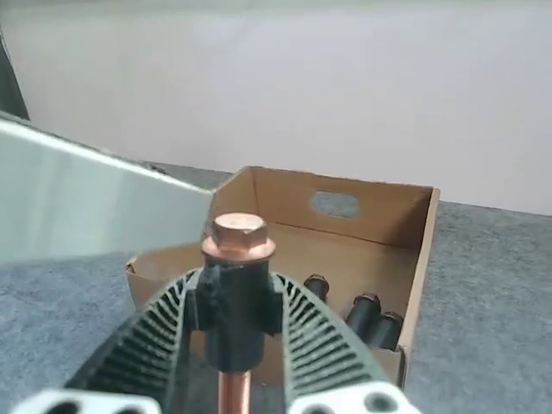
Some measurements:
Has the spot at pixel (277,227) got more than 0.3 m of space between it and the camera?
yes
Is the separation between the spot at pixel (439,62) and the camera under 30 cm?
no
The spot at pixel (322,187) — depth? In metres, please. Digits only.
0.389
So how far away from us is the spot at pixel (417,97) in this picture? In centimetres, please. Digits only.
40.6
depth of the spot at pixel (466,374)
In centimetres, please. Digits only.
25.9
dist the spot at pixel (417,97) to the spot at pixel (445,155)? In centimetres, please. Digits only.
7.0
